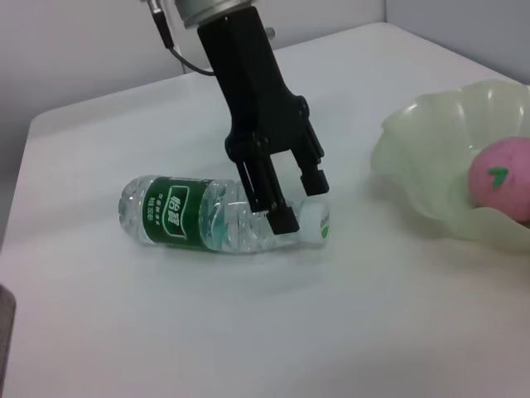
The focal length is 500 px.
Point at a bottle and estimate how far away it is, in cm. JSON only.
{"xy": [219, 214], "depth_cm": 39.8}
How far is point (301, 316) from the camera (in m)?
0.36
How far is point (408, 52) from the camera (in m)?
0.73
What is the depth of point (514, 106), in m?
0.47
